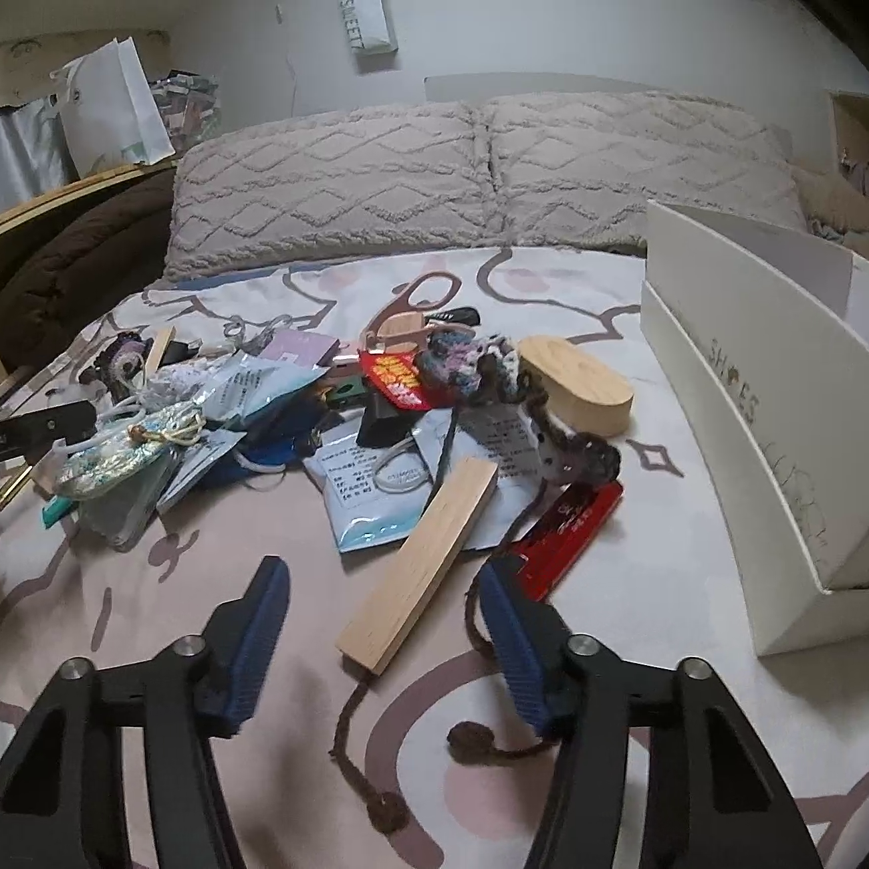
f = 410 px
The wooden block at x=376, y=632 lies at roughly 13.3 centimetres from the camera.
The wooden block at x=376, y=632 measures 1.9 centimetres across.
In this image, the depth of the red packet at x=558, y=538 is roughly 15.5 centimetres.
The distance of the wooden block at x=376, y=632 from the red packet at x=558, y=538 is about 8.1 centimetres.
